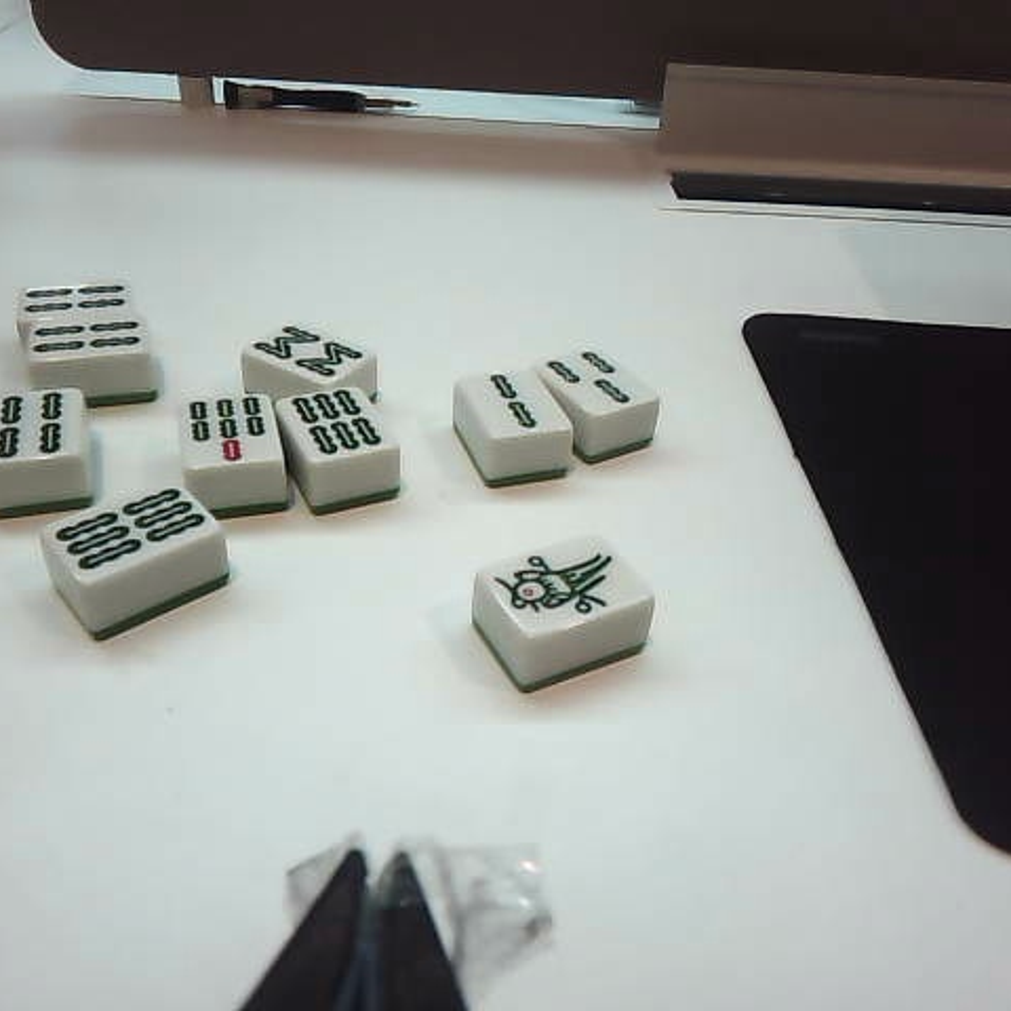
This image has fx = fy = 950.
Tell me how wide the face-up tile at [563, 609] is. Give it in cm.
4.9
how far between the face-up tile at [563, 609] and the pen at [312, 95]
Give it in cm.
55.3
